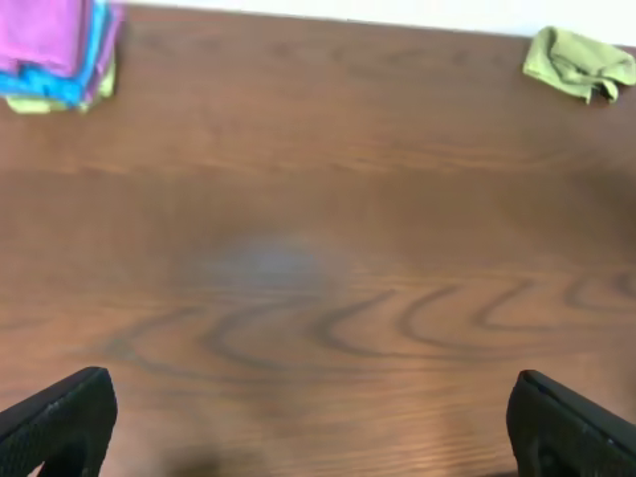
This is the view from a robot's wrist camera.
I'm about to grab the cloth near (579, 65). How wide is it in meters? A rough figure will do. 0.10 meters
If I'm looking through this camera, how far away is the cloth near (579, 65) in meters? A rough figure will do. 0.77 meters
